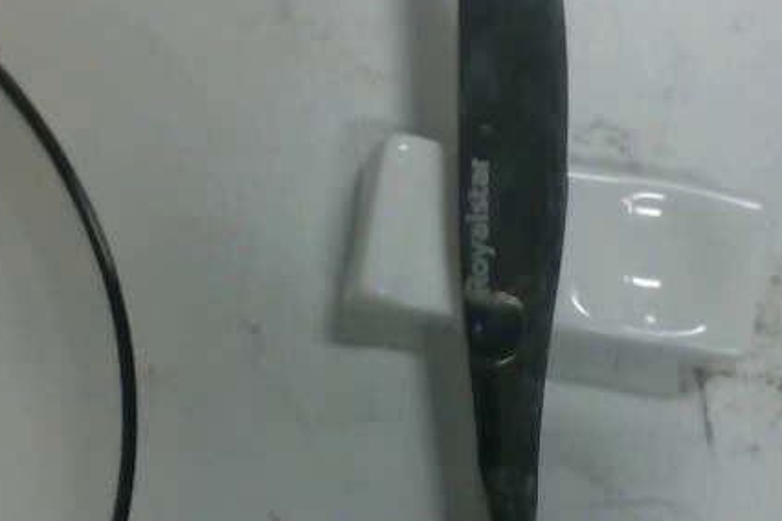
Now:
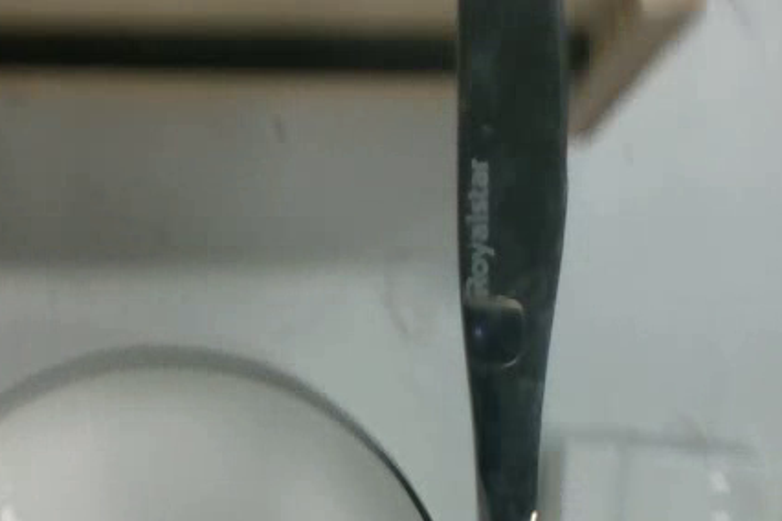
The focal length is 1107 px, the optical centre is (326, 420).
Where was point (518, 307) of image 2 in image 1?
moved
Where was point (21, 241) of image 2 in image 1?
out of view
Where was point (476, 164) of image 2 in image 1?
moved
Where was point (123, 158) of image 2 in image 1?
out of view
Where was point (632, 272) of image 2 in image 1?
out of view
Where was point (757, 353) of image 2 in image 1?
[753, 17]
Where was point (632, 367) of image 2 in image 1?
hidden
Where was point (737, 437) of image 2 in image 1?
[701, 160]
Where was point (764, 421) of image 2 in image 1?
[752, 137]
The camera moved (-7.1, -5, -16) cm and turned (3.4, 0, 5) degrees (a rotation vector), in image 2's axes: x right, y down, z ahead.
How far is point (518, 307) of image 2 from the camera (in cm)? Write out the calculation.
In image 1: it moved, so can't triangulate
Depth by eye ≈ 17.7 cm
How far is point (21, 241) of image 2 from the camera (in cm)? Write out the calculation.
In image 1: out of view, so can't triangulate
Depth by eye ≈ 37.1 cm
